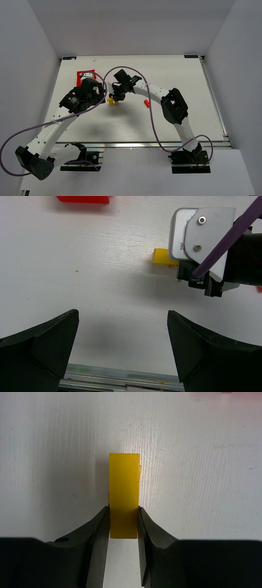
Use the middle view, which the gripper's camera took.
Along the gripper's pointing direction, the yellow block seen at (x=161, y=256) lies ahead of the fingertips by 161 millimetres.
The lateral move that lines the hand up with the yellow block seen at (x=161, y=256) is 66 millimetres to the right.
